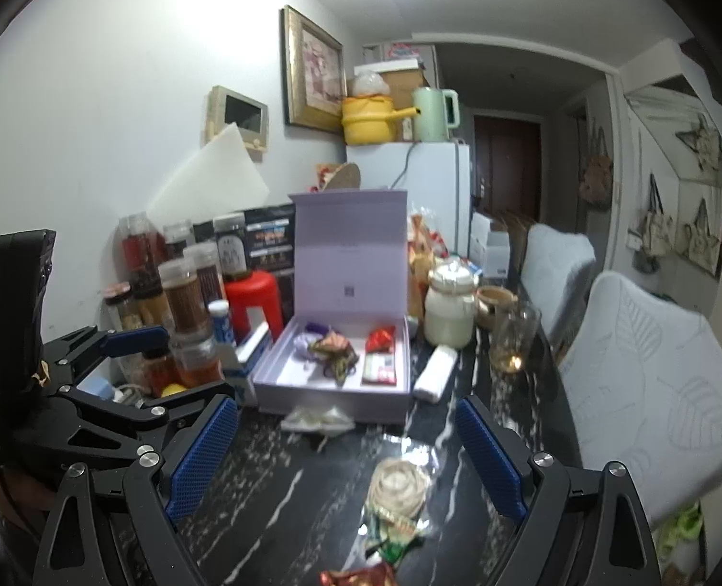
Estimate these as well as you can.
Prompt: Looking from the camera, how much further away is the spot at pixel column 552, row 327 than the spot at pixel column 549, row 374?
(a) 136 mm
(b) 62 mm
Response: (a)

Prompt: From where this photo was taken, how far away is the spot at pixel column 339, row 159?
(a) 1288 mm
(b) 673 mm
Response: (a)

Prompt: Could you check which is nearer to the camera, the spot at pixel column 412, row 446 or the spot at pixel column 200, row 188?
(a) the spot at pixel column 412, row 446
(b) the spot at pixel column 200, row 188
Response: (a)

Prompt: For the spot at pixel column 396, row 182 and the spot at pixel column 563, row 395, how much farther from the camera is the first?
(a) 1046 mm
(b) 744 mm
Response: (b)

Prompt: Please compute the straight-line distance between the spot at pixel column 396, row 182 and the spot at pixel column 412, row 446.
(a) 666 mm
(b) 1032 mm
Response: (b)

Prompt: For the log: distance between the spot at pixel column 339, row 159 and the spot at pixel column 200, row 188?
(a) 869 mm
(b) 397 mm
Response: (a)

